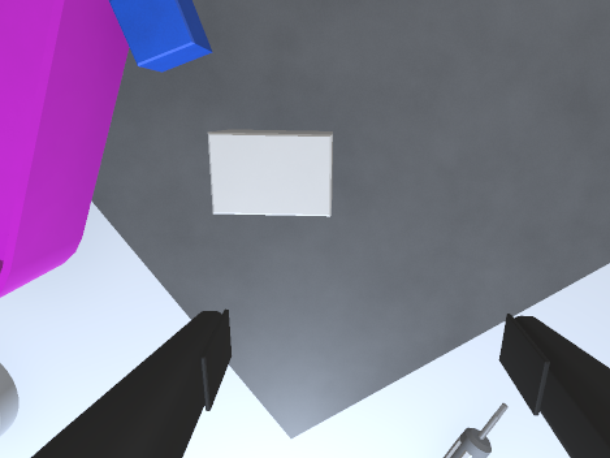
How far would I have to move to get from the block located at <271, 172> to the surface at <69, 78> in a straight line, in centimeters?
About 10.4 centimeters.

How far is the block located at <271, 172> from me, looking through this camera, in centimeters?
About 21.0 centimeters.

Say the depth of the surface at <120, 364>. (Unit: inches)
About 11.9 inches.

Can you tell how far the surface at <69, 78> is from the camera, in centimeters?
About 20.5 centimeters.

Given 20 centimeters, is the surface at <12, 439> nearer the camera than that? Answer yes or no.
No.

